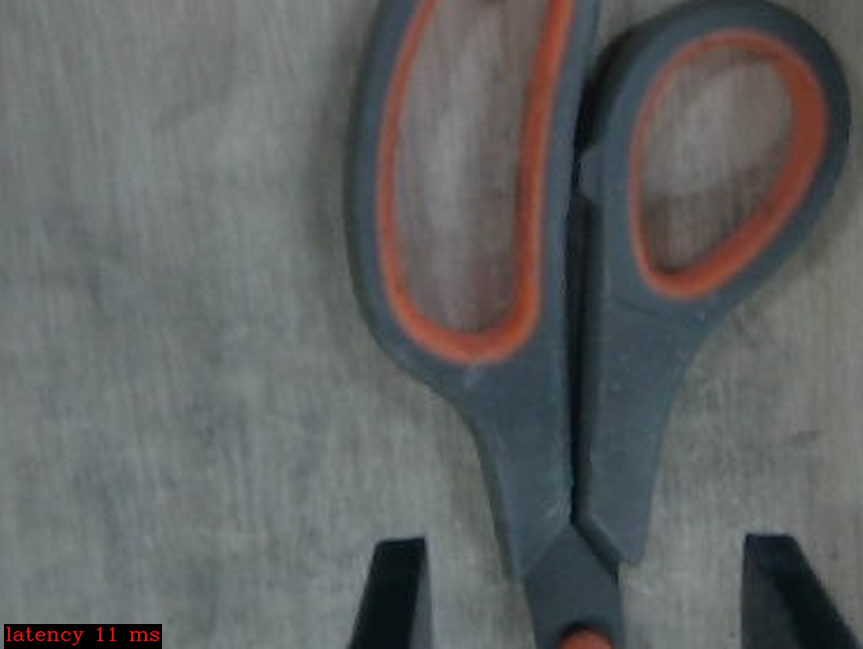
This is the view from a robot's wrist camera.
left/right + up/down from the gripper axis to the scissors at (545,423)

Left 0.6cm; up 2.2cm.

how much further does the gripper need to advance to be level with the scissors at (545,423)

Roughly 1.2cm.

